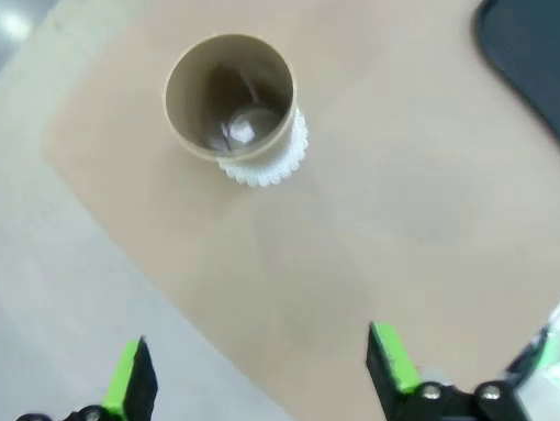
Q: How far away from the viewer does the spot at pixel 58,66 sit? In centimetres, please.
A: ~129.2 centimeters
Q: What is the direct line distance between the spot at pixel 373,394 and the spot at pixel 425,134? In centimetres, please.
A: ~27.8 centimeters
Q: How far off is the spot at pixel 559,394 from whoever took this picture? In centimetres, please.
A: ~41.2 centimeters
